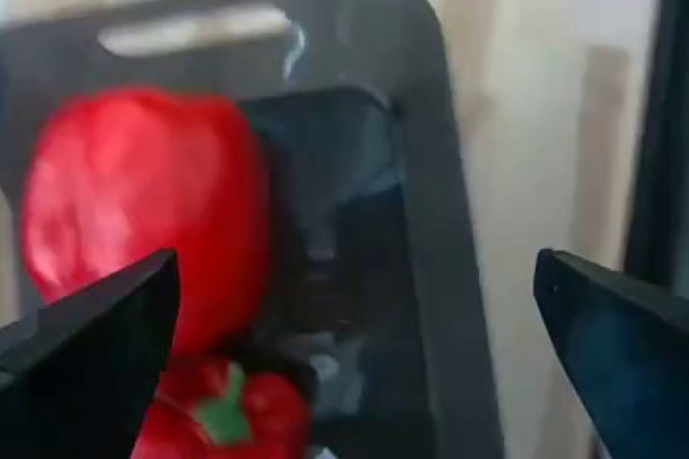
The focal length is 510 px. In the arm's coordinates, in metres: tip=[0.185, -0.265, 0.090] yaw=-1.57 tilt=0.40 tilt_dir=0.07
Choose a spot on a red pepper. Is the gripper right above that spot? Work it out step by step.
Red pepper: pixel (221, 414)
Going straight down, the gripper lands at: (347, 242)
Gap right in the image ≈ -0.041 m
Gap up in the image ≈ -0.052 m
Image right, in the arm's axes = (cos(yaw), sin(yaw)) = (cos(-1.57), sin(-1.57)) = (0.001, -1.000)
Image up, in the arm's axes = (-sin(yaw), cos(yaw)) = (1.000, 0.001)
Move = gap right · image right + gap up · image up = -0.041 · (0.001, -1.000) + (-0.052) · (1.000, 0.001) = (-0.052, 0.041) m
Goal = tip + move = (0.185, -0.265) + (-0.052, 0.041) = (0.133, -0.224) m
Length of the move = √((-0.052)² + 0.041²) = 0.066 m
Lined up (within 0.02 m)? 0.066 ≥ 0.02, so no
